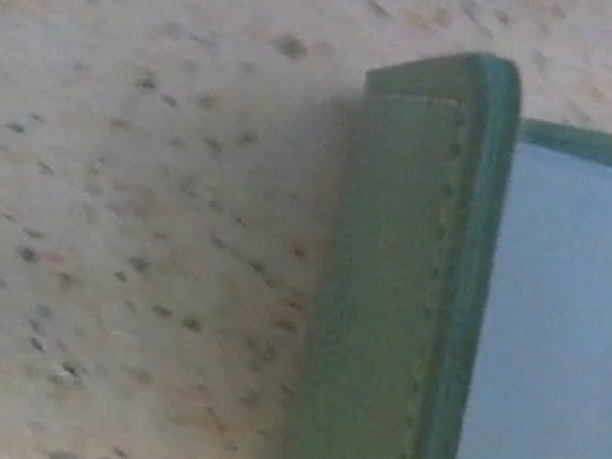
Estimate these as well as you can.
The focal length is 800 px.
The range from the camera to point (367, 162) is 0.118 metres.
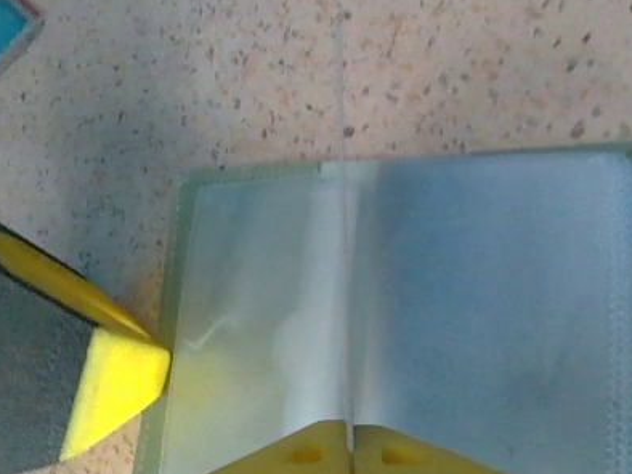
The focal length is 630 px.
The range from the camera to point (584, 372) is 0.131 metres.
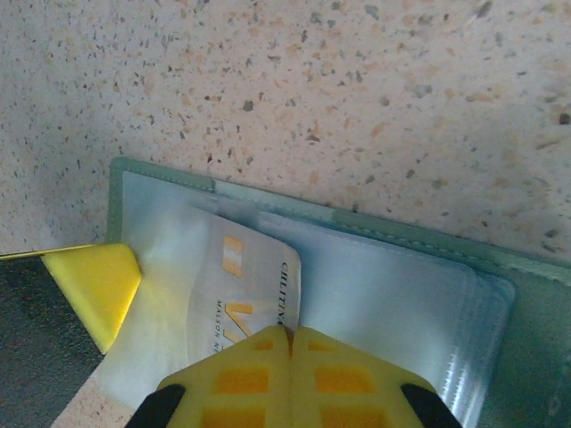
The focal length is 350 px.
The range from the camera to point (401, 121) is 0.082 metres.
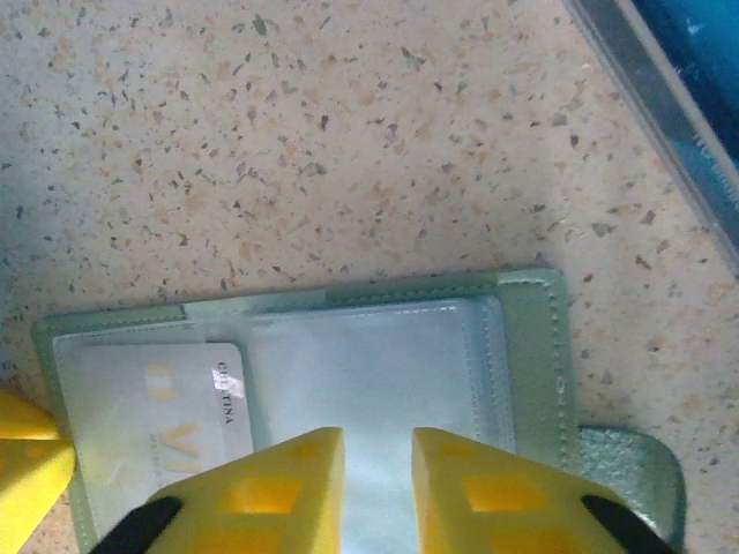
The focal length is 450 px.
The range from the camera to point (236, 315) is 0.130 metres.
